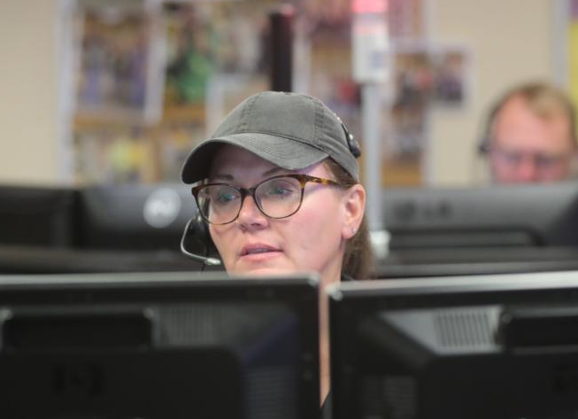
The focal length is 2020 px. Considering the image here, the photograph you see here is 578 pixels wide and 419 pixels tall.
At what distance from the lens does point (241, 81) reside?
7298 mm

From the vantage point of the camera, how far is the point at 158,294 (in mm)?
1766

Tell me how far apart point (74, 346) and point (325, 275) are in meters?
0.99

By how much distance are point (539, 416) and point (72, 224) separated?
262 cm

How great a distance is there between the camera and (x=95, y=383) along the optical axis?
176 centimetres

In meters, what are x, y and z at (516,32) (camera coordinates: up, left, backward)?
(0.63, -0.80, -7.11)

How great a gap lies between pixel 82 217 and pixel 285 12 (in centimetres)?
70

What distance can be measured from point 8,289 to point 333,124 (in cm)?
101

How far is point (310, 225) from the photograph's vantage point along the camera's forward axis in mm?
2623

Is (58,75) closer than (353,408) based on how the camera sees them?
No

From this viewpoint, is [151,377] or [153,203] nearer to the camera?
[151,377]

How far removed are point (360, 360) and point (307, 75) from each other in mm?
5477

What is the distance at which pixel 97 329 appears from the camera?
69.7 inches

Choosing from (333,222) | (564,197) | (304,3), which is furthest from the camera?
(304,3)

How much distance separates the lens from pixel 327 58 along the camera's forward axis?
7.20 meters

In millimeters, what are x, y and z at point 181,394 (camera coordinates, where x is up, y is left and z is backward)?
(-161, 94, -1759)

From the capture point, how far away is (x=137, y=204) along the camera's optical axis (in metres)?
4.23

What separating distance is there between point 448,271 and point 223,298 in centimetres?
107

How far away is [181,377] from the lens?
5.77 feet

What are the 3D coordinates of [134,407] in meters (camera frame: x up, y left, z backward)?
(-0.17, 0.13, -1.76)

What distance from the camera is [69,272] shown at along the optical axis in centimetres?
322

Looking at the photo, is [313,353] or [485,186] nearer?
[313,353]

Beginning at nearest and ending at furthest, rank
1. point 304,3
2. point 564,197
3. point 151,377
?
point 151,377
point 564,197
point 304,3
